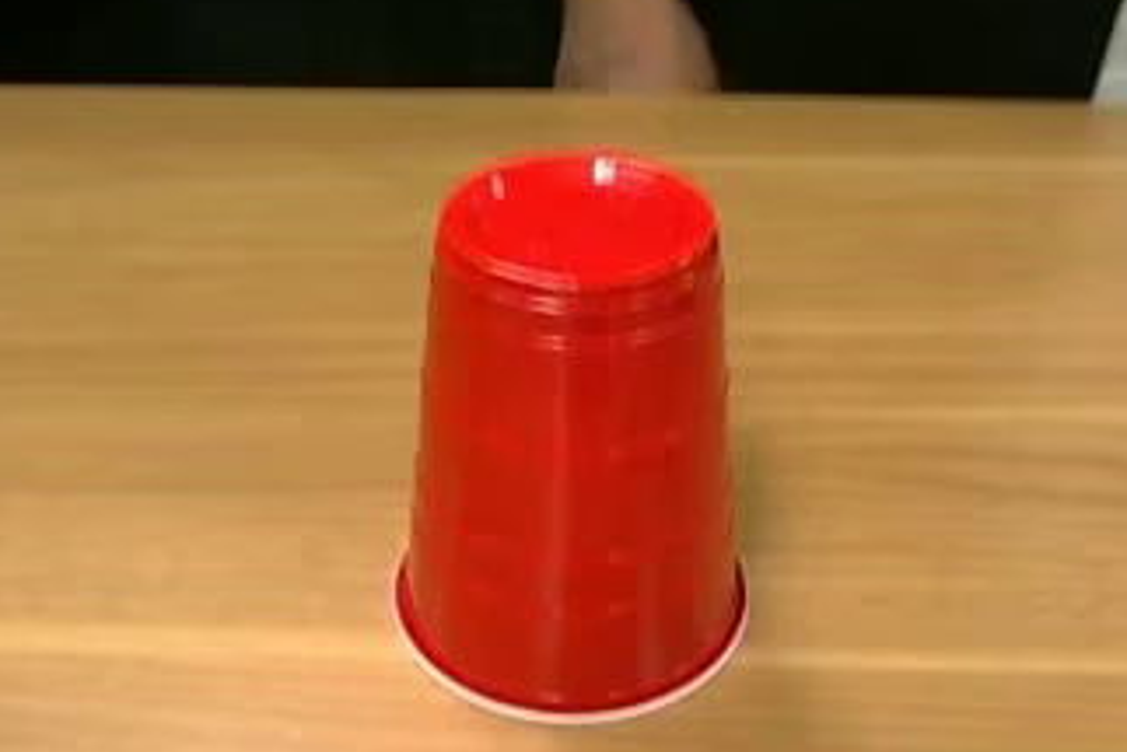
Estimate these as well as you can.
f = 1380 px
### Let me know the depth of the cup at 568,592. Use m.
0.318

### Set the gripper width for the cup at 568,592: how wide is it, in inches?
2.8

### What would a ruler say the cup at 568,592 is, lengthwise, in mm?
136

